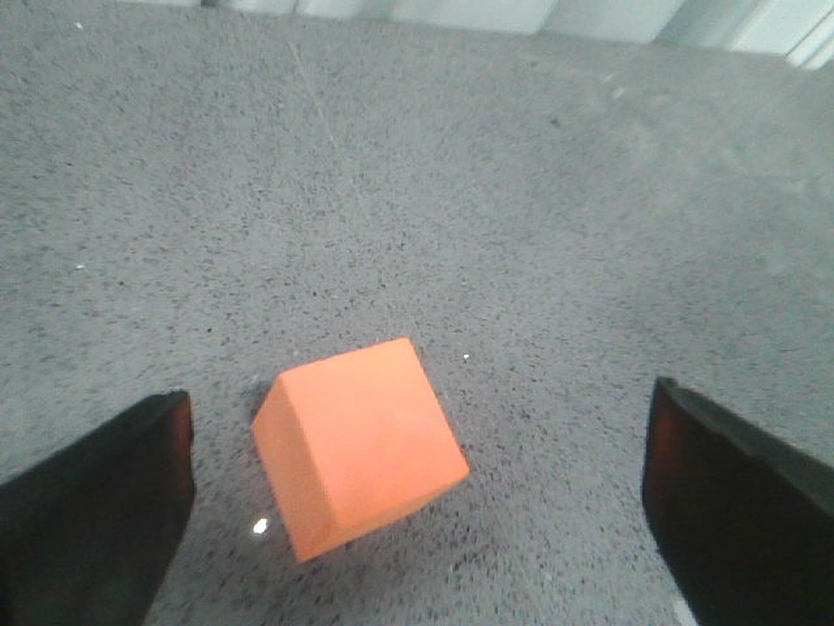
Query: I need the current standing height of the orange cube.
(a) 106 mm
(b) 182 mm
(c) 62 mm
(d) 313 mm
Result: c
